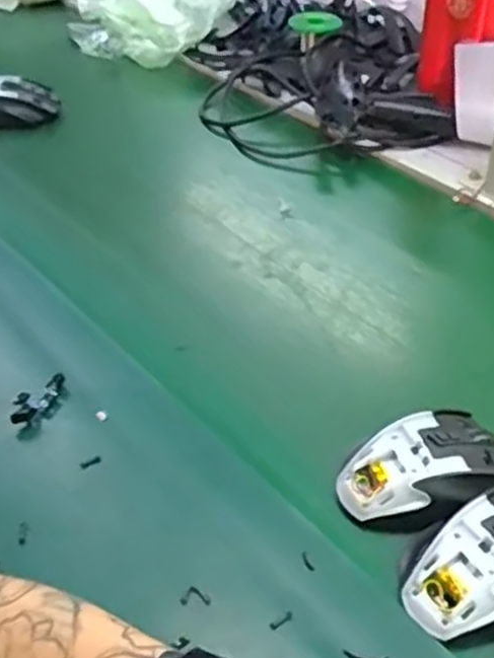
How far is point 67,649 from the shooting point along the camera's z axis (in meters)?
0.33

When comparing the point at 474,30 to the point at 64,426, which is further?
the point at 474,30

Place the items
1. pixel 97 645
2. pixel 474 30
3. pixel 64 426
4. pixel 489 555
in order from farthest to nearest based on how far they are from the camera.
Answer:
pixel 474 30
pixel 64 426
pixel 489 555
pixel 97 645

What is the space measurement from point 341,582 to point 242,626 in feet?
0.21

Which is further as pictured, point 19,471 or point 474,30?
point 474,30

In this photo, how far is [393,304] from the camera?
2.145ft

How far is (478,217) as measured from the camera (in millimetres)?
774

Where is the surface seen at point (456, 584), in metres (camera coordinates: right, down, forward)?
(0.118, 0.144, 0.412)

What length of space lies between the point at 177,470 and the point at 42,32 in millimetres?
986

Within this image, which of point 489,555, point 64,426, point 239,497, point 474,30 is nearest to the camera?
point 489,555

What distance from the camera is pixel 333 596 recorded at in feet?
1.40

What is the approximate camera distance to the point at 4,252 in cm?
73.0

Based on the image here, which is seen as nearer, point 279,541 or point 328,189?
point 279,541

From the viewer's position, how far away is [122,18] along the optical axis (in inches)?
42.59

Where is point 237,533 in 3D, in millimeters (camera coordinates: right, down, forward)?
(-5, 124, 452)

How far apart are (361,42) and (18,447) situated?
2.558ft

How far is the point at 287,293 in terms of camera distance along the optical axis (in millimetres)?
674

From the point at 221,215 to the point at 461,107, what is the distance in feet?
0.97

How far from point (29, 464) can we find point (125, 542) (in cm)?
9.8

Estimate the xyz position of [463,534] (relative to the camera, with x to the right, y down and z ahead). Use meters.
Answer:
(0.126, 0.120, 0.426)

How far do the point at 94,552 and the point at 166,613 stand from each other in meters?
0.06

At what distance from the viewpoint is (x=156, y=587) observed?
43.5 cm

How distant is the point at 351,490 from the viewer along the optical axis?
477mm
